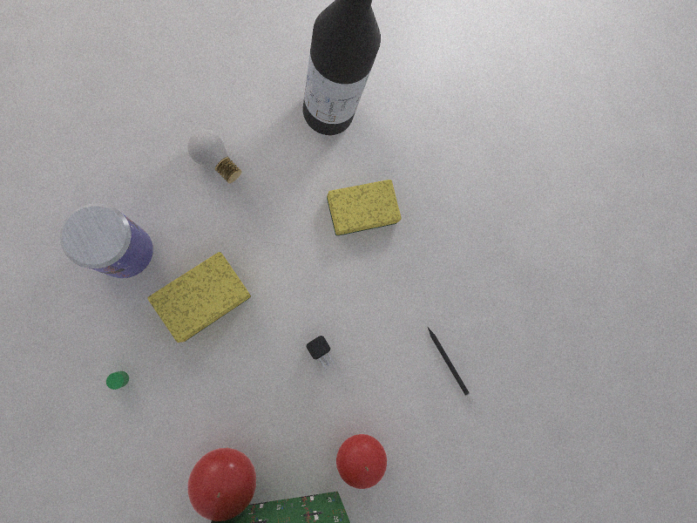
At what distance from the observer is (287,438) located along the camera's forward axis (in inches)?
25.03

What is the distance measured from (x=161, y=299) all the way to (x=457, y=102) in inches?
20.48

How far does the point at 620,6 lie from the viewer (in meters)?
0.82

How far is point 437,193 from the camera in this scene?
71.7 centimetres

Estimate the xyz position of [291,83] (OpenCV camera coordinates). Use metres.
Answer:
(-0.084, -0.263, 0.707)

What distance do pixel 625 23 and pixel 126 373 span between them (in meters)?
0.95

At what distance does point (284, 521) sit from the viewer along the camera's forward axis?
551 mm

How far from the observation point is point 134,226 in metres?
0.57

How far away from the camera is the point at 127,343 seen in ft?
2.04

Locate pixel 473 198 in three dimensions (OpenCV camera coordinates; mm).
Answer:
(189, -96, 725)

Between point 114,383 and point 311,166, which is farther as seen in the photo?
point 311,166

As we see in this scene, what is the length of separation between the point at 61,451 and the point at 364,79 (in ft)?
1.93

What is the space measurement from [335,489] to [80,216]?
1.517ft

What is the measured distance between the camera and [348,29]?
484 mm

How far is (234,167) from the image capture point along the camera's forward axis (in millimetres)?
645

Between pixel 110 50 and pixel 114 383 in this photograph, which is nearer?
pixel 114 383

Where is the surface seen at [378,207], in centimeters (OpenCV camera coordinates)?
(4.2, -7.7, 67.3)

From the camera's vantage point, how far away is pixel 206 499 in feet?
1.78

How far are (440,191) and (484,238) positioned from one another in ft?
0.32

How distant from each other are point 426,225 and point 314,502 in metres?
0.40
